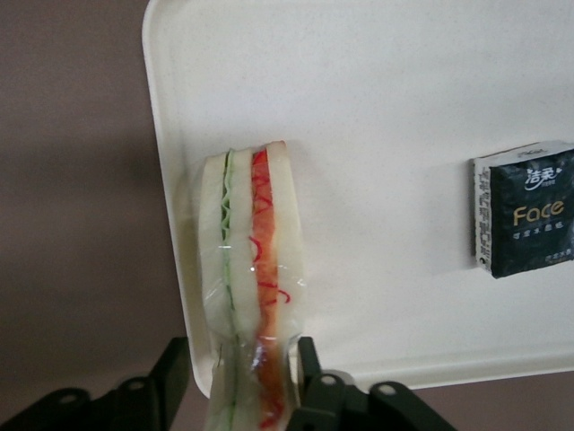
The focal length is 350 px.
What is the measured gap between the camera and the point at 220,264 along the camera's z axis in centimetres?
15.6

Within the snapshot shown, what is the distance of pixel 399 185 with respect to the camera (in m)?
0.217

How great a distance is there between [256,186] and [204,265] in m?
0.047

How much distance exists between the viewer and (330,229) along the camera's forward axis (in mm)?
222

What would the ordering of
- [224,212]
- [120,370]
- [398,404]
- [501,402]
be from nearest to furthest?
[398,404], [224,212], [120,370], [501,402]

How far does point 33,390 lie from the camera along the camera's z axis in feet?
0.783

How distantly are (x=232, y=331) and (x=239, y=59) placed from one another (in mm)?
139

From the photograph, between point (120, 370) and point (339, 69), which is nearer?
point (339, 69)

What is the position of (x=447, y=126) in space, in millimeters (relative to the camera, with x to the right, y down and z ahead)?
(95, -57, 209)

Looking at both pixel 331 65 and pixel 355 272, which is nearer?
pixel 331 65

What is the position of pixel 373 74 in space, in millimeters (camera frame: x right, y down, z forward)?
(47, -82, 195)

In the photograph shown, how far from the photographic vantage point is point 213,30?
0.592 ft

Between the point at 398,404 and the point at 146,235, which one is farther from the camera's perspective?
the point at 146,235

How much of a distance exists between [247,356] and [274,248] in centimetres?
4.7

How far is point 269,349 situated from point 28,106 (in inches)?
7.03

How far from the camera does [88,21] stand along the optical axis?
0.175m

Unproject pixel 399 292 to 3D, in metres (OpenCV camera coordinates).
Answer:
(0.077, 0.050, 0.242)

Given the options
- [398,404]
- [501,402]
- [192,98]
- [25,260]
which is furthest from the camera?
[501,402]

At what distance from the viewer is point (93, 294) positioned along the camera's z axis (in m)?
0.221

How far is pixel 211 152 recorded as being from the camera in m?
0.199

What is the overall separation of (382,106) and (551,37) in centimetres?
10.3

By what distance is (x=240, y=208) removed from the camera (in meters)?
0.167

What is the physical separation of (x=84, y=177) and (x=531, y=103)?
0.268 meters
